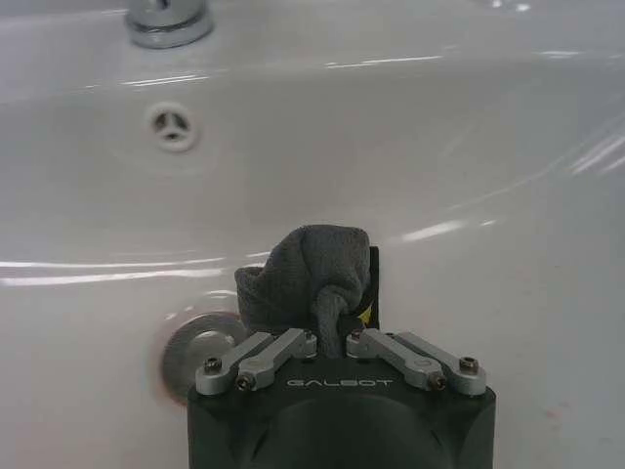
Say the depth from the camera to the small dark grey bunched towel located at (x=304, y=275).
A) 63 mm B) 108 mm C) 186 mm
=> C
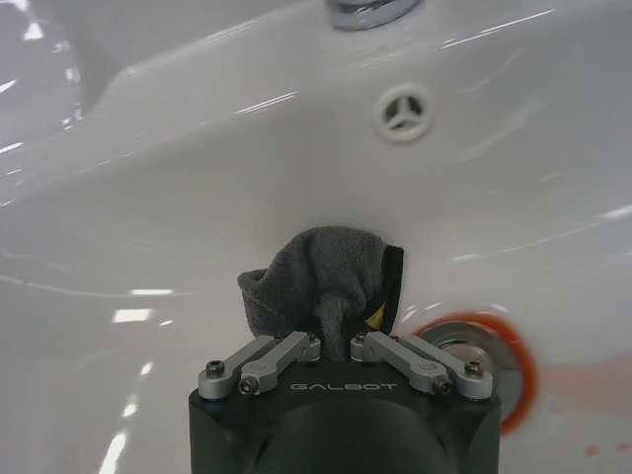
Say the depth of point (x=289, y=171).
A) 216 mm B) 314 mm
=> A
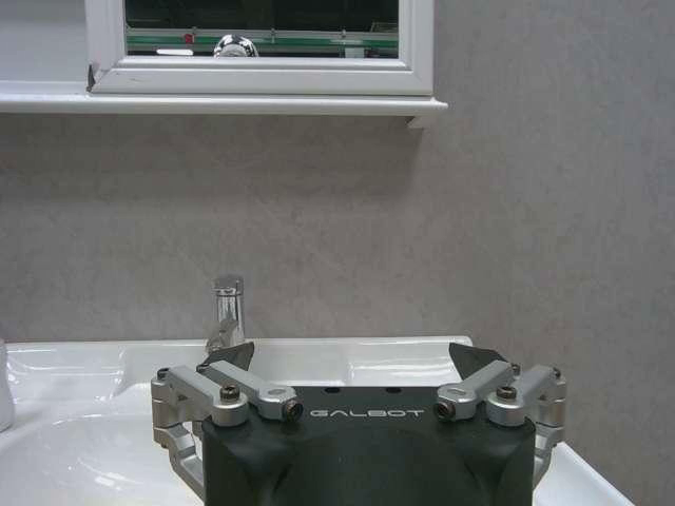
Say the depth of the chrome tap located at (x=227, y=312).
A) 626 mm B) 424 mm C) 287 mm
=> A
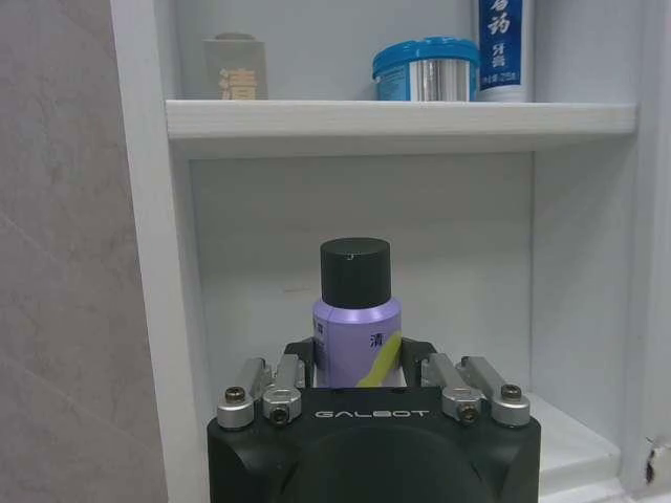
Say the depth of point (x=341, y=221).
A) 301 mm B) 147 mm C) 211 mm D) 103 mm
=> A
